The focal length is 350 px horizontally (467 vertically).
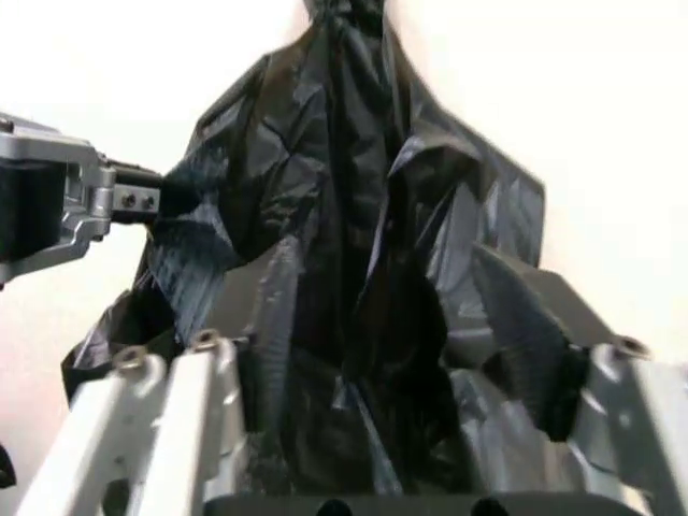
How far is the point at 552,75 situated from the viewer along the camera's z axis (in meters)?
0.261

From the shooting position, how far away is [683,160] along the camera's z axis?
0.819 ft

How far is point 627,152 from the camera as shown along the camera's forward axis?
0.843ft

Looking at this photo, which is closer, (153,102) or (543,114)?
(543,114)

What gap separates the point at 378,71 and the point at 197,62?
0.195m

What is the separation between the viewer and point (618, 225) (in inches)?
10.49

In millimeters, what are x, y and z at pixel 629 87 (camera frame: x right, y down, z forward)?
(210, -95, 250)

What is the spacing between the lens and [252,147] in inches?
8.32

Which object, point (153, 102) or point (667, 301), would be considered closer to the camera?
point (667, 301)

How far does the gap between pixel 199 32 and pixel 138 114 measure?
3.72 inches

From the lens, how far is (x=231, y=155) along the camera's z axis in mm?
203

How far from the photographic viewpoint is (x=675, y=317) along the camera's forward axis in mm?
267

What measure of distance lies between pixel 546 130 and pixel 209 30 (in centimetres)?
29.9

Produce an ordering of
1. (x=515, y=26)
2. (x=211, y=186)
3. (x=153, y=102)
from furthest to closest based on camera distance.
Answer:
(x=153, y=102), (x=515, y=26), (x=211, y=186)

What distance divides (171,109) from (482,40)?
289 millimetres

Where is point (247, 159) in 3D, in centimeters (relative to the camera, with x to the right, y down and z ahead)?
(-5.6, -4.6, 21.0)

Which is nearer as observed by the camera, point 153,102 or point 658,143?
point 658,143

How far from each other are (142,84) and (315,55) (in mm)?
220

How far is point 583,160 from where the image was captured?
0.265m

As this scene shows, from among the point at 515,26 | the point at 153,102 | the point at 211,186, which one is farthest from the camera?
the point at 153,102

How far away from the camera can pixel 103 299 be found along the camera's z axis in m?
0.410

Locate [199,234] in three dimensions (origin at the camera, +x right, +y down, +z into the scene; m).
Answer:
(-0.083, -0.012, 0.203)

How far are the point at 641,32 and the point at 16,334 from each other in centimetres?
70.3
